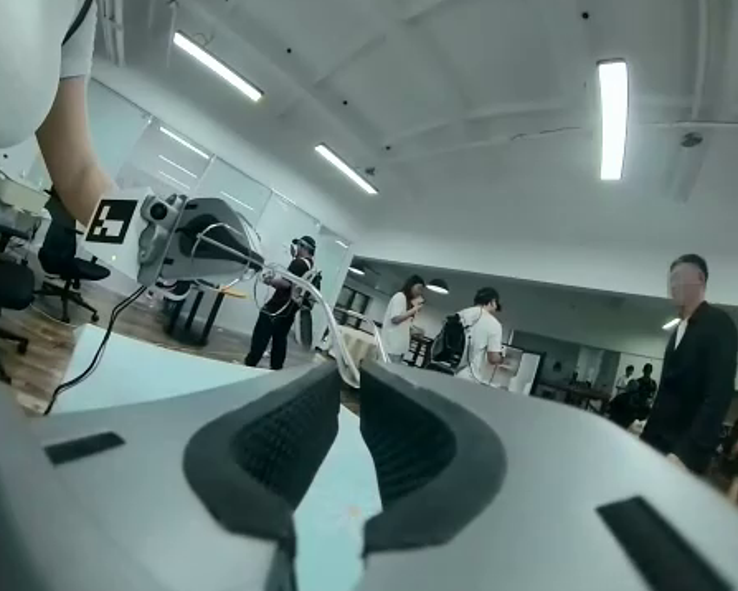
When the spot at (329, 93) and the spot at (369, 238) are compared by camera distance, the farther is the spot at (369, 238).
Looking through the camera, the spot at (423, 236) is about 4.36m away.
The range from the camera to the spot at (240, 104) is 3.09m.
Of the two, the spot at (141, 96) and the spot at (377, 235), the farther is the spot at (377, 235).
